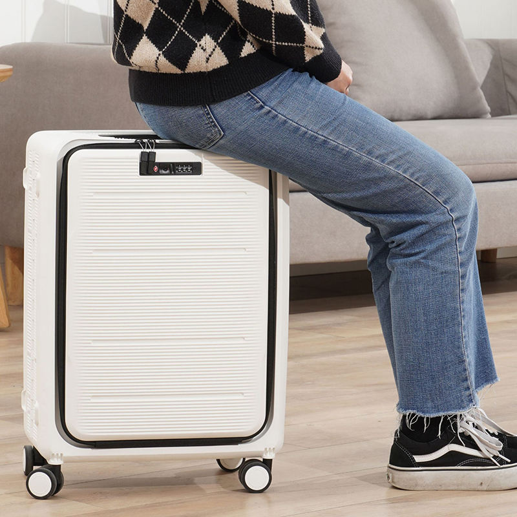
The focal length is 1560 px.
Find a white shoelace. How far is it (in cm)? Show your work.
Location: (480, 432)
Endpoints: (463, 413), (508, 461)
Apparent size = sqrt((508 - 463)^2 + (461 - 413)^2) = 66 px
Physical size: about 10.2 cm
Distance from the camera = focal length * physical size / apparent size = 1560 * 10.2 / 66 = 241.1 cm
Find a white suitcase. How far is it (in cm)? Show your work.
Location: (151, 306)
Endpoints: (138, 133), (164, 456)
Apparent size = sqrt((164 - 138)^2 + (456 - 133)^2) = 324 px
Physical size: about 48.7 cm
Distance from the camera = focal length * physical size / apparent size = 1560 * 48.7 / 324 = 234.5 cm
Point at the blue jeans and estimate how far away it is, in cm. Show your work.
Location: (379, 203)
Endpoints: (258, 86), (495, 381)
Apparent size = sqrt((495 - 258)^2 + (381 - 86)^2) = 378 px
Physical size: about 56.5 cm
Distance from the camera = focal length * physical size / apparent size = 1560 * 56.5 / 378 = 233.2 cm
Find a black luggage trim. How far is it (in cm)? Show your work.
Location: (61, 313)
Endpoints: (73, 148), (211, 443)
Apparent size = sqrt((211 - 73)^2 + (443 - 148)^2) = 326 px
Physical size: about 49.1 cm
Distance from the camera = focal length * physical size / apparent size = 1560 * 49.1 / 326 = 235.0 cm
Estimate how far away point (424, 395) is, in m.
2.365
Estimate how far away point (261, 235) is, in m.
2.352
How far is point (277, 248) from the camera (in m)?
2.380
